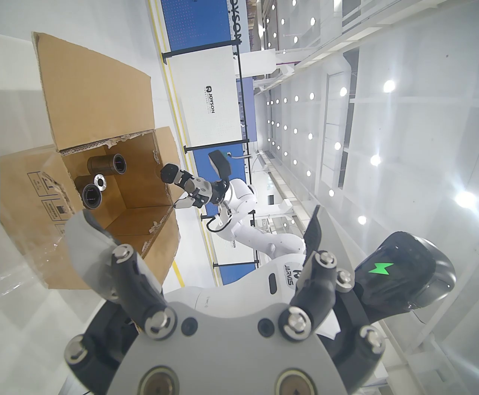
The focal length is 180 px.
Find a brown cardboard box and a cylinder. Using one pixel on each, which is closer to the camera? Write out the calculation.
Brown cardboard box: at (97, 99), depth ≈ 24.5 cm
Cylinder: at (107, 165), depth ≈ 41.3 cm
Comparison: 24.5 < 41.3
Closer: brown cardboard box
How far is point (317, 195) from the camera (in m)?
7.53
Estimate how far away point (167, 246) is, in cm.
48.6
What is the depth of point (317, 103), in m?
6.67
